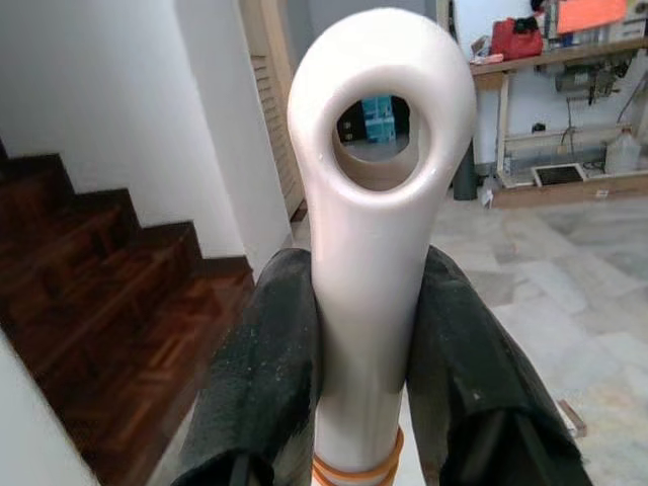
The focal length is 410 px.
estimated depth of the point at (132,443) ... 0.905 m
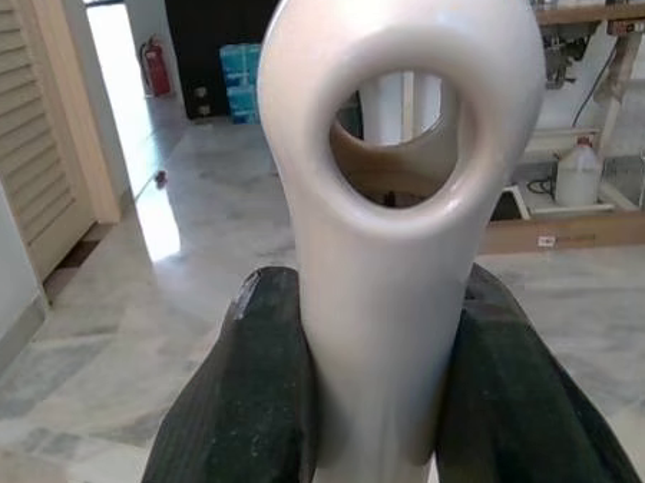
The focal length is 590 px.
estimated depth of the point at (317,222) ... 0.064 m
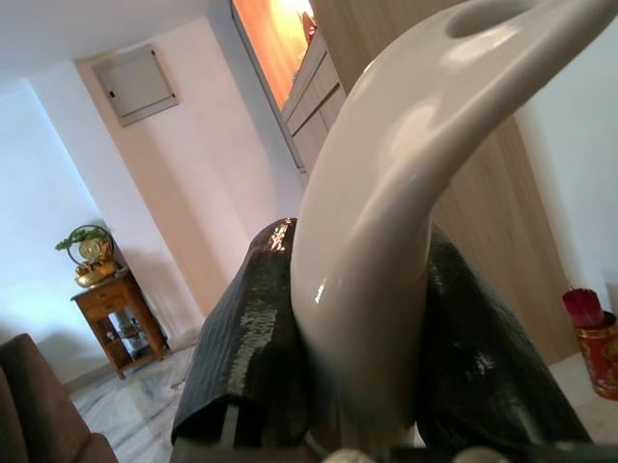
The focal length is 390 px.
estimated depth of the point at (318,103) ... 1.459 m
